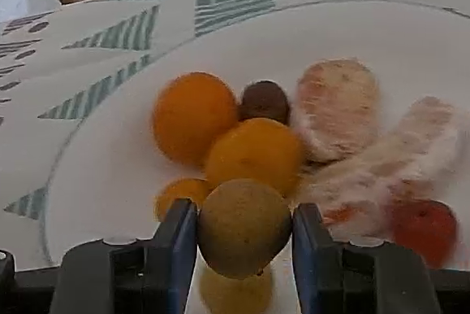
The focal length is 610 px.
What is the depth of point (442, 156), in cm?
22.6
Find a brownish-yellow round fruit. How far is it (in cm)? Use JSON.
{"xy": [246, 226], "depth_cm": 12.4}
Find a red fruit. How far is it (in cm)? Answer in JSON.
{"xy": [424, 230], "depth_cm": 19.5}
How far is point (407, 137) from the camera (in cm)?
23.9
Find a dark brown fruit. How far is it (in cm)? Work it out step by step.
Pixel: (265, 100)
Opposite edges: (240, 98), (289, 104)
Size in pixels = √((289 - 240)² + (104 - 98)²) = 49 px
Actual size ≈ 2.3 cm
Distance = focal length · actual size / size in pixels = 610 · 2.3 / 49 = 28.6 cm
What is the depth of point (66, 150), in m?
0.261
